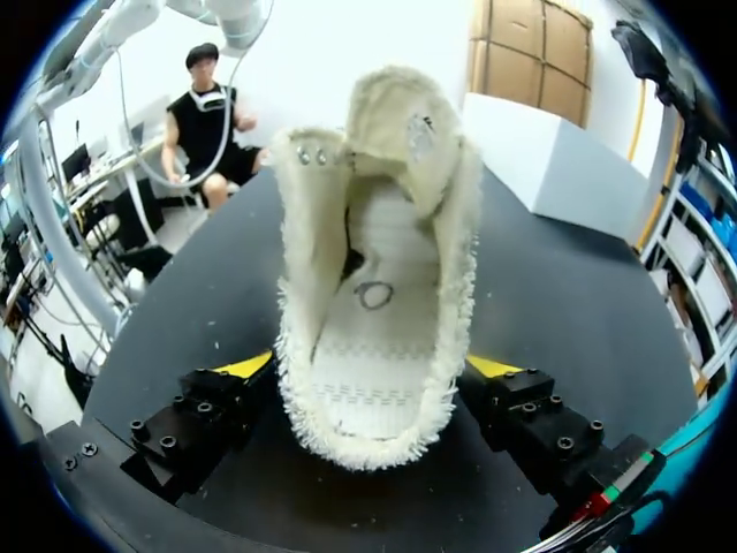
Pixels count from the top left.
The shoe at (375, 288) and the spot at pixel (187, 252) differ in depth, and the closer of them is the shoe at (375, 288).
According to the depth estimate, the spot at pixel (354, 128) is thirteen centimetres from the camera.
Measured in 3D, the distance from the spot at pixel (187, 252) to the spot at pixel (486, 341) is twenty-six centimetres.
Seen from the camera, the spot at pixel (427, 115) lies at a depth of eleven centimetres.
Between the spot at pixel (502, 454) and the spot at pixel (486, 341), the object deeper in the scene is the spot at pixel (486, 341).
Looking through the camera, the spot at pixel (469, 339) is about fourteen centimetres away.
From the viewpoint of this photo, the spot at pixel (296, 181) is ten centimetres away.
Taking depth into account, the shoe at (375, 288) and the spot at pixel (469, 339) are seven centimetres apart.
